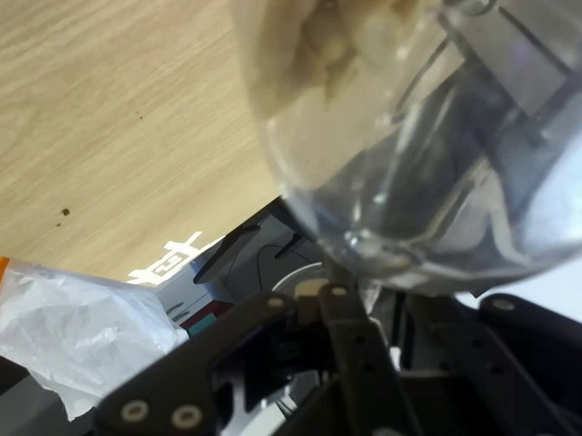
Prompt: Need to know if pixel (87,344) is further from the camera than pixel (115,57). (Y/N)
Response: Y

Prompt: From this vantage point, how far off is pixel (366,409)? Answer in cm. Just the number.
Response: 7.5

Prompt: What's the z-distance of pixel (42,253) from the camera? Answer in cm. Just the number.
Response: 29.1

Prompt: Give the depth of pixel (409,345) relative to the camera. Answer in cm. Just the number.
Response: 12.8

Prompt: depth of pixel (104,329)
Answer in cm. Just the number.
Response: 55.9

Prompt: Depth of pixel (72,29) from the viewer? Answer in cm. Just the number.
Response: 18.3

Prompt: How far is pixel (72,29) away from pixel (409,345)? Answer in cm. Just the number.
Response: 17.8

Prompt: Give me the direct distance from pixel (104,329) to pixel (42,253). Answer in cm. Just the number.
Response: 30.1

